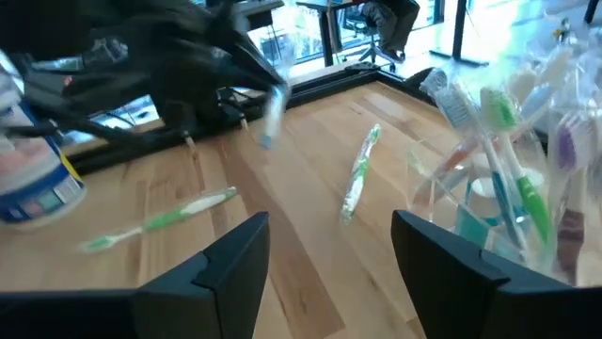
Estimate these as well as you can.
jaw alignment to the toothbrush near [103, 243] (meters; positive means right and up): (-0.263, -0.162)
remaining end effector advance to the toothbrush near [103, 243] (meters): 0.222
